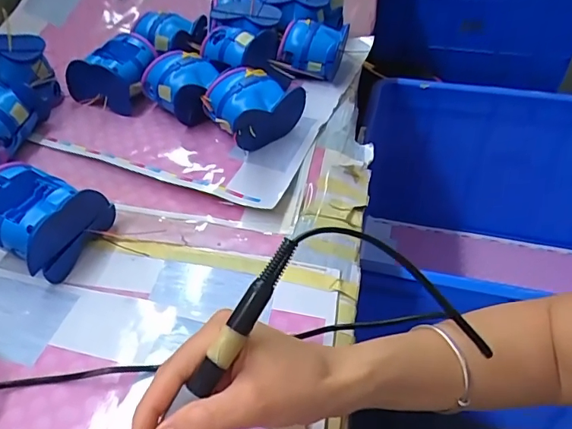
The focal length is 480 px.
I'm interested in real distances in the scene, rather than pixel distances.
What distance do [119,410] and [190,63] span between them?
38.6 cm

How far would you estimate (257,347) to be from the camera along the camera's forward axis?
26.7 cm

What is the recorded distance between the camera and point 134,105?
598 mm

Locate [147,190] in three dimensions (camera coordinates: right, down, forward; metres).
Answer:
(-0.150, -0.026, 0.521)

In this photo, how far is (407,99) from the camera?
955mm

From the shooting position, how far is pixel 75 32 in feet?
2.352

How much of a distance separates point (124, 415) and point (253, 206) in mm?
230

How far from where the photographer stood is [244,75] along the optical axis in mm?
531

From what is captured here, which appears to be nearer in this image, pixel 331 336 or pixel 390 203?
pixel 331 336

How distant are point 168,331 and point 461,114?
75.1cm

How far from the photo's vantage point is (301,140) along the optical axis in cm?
56.8

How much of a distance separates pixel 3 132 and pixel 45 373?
0.928 ft

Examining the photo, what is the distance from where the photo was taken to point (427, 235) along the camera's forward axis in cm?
111.1

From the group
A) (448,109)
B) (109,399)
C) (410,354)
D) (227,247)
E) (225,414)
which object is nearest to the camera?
(225,414)

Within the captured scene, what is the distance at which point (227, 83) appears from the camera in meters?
0.538

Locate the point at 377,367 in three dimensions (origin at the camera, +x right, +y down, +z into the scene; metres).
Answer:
(0.055, 0.092, 0.287)

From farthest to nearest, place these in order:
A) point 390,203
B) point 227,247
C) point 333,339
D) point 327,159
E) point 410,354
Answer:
1. point 390,203
2. point 327,159
3. point 227,247
4. point 333,339
5. point 410,354

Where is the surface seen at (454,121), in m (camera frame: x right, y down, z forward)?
(0.331, -0.182, 0.941)

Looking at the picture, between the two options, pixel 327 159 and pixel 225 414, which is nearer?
pixel 225 414

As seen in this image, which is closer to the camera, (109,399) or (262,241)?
(109,399)

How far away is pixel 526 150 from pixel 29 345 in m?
0.899

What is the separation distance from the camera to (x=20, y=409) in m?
0.350

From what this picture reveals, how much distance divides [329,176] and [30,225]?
29.4cm
